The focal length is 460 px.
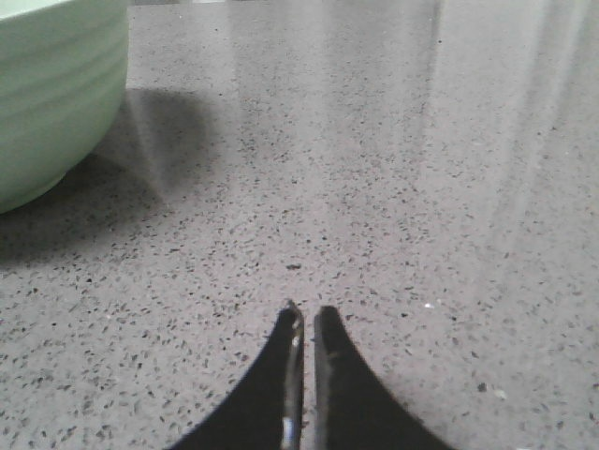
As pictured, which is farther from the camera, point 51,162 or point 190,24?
point 190,24

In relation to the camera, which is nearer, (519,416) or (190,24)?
(519,416)

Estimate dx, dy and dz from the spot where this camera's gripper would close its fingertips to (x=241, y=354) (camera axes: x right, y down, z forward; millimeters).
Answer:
(-22, 17, 44)

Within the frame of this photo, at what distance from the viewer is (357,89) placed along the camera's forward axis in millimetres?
346

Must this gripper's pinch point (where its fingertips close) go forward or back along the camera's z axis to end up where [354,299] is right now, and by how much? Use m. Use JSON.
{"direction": "forward", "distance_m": 0.062}

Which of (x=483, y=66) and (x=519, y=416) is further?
(x=483, y=66)

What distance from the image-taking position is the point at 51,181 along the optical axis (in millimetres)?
237

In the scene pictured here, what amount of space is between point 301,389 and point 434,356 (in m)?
0.089

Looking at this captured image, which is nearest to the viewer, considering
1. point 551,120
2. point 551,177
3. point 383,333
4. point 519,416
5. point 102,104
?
point 519,416

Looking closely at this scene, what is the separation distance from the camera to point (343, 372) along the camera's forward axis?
0.082m

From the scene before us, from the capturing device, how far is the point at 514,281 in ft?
0.604

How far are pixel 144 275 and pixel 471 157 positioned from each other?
0.607 ft

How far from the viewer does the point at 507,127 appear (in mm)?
289

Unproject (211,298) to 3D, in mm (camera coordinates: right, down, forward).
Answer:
(-37, 33, 183)

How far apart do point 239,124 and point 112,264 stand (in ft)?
0.461

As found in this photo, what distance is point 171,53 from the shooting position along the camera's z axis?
1.415ft

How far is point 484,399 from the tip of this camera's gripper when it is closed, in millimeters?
67

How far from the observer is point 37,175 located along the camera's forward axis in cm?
20.7

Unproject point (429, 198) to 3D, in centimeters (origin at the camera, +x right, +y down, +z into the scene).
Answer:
(6.3, -0.9, 23.1)

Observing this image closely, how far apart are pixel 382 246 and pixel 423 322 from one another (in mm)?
44

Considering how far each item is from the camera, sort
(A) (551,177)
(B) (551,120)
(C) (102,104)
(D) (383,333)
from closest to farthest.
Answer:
(D) (383,333)
(C) (102,104)
(A) (551,177)
(B) (551,120)

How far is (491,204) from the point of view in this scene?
0.225 meters

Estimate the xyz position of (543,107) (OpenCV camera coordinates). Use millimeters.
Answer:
(161, -72, 309)

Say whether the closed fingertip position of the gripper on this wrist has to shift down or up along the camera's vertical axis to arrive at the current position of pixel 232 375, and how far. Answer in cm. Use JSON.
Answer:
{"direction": "down", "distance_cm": 2.2}

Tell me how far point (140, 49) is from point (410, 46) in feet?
0.840

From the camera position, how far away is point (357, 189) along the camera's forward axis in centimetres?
24.0

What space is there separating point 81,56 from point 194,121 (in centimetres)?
12.4
